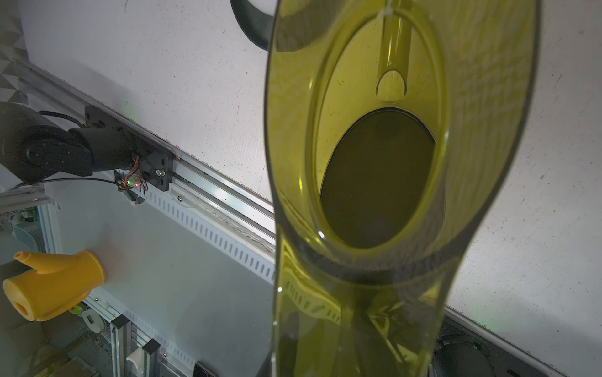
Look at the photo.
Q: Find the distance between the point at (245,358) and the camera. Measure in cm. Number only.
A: 41.8
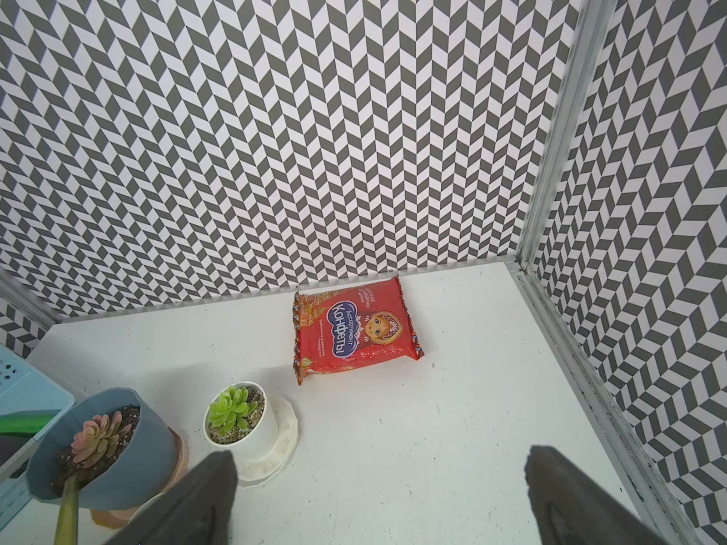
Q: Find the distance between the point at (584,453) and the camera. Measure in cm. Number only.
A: 44.2
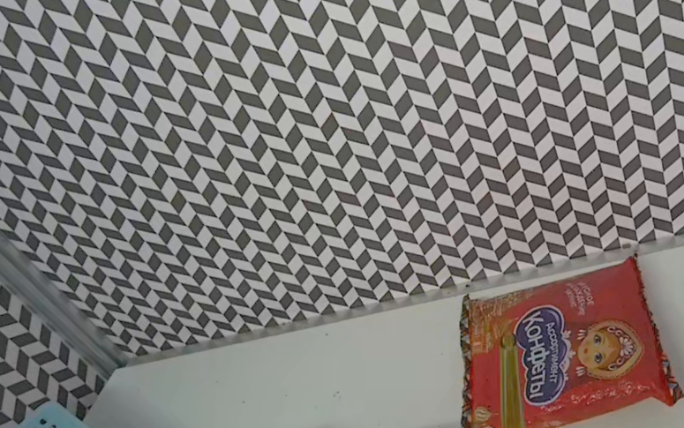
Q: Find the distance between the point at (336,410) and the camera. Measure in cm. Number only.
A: 76.1
